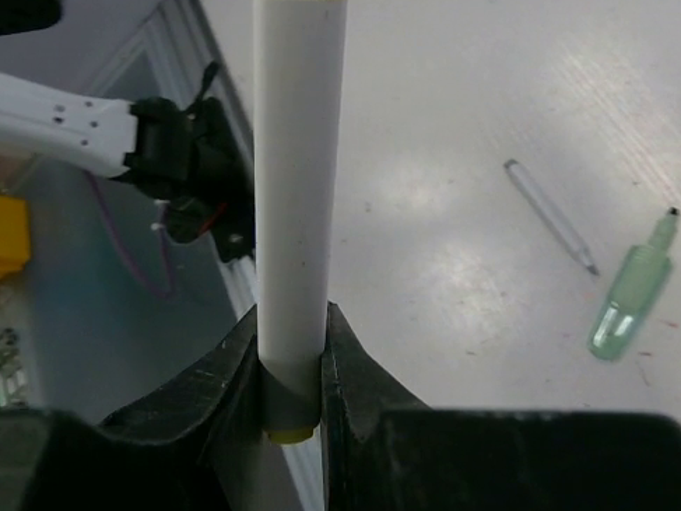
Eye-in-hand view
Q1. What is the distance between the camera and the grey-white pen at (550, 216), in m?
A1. Approximately 0.437 metres.

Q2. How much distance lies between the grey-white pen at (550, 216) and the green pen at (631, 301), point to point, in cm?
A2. Roughly 8.6 centimetres.

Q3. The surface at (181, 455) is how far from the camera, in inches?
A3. The camera is 2.0 inches from the surface at (181, 455).

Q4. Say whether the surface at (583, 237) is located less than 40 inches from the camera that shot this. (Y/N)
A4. Y

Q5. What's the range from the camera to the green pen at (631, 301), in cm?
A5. Approximately 39.4 centimetres.

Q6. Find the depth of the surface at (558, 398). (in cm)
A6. 42.2 centimetres from the camera.

